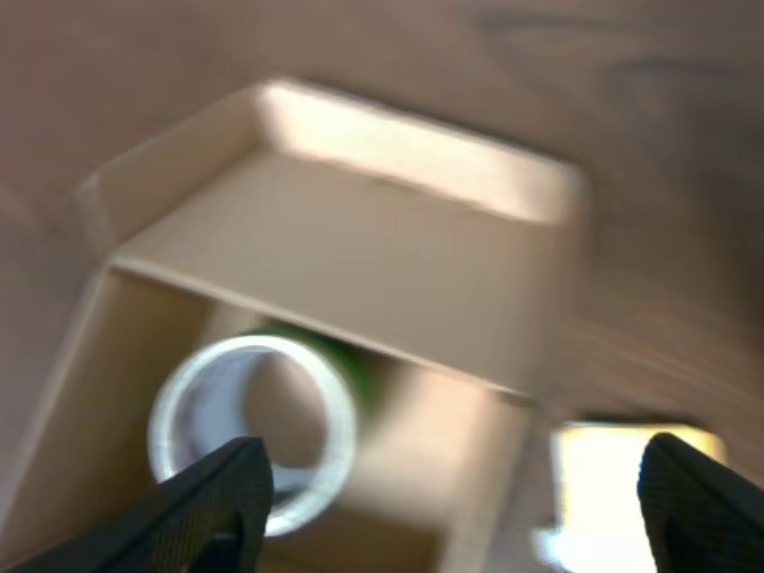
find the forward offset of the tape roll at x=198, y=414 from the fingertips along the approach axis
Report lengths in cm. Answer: 14 cm along the approach axis.
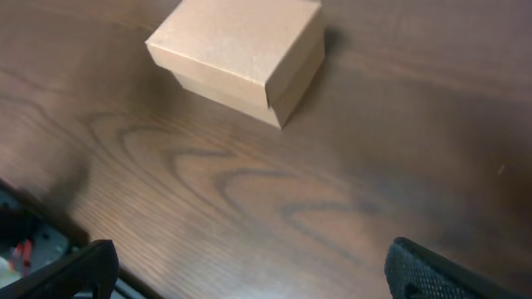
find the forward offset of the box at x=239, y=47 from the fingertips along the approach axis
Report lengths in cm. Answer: 29 cm along the approach axis.
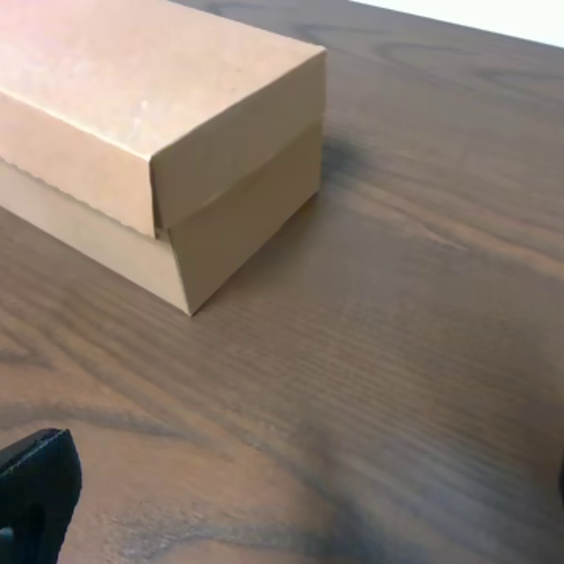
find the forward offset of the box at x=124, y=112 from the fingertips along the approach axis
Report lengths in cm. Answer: 15 cm along the approach axis.
